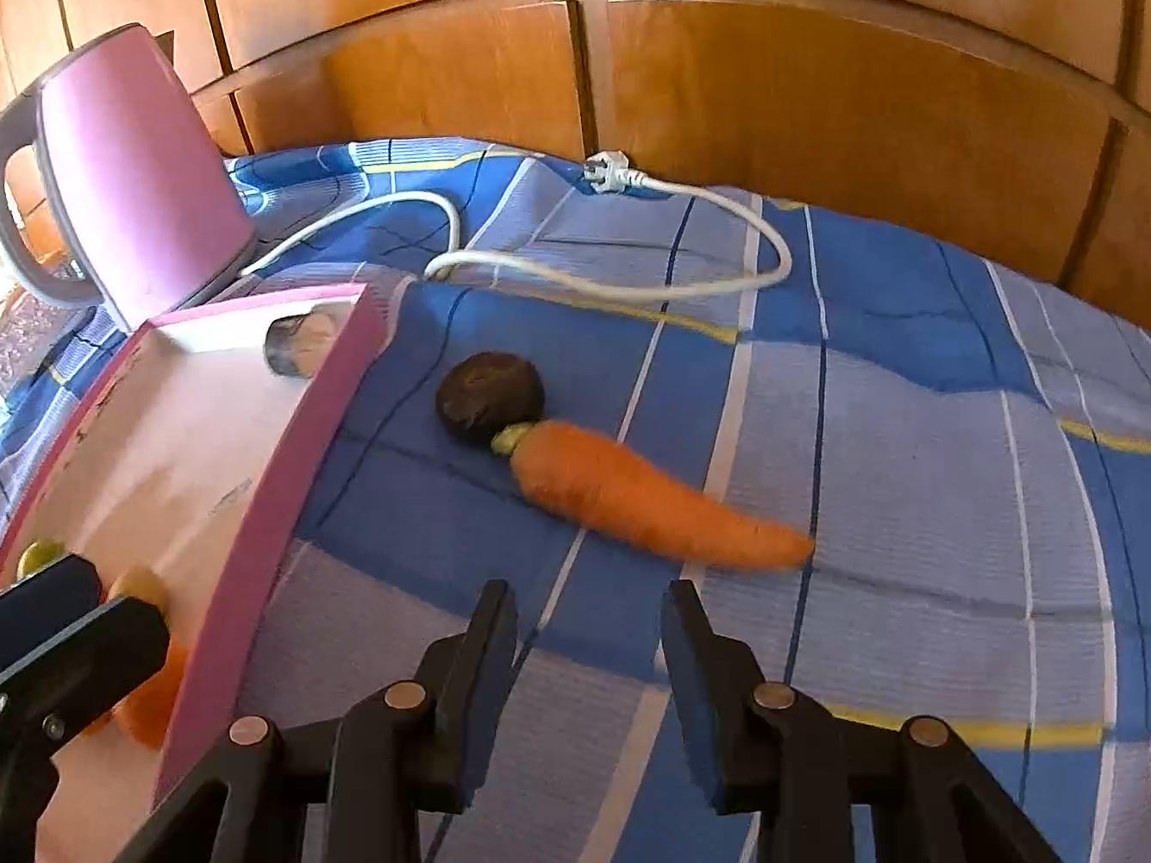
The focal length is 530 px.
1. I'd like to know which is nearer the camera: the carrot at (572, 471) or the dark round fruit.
the carrot
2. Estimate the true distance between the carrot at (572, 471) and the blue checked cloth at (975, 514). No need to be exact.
16 centimeters
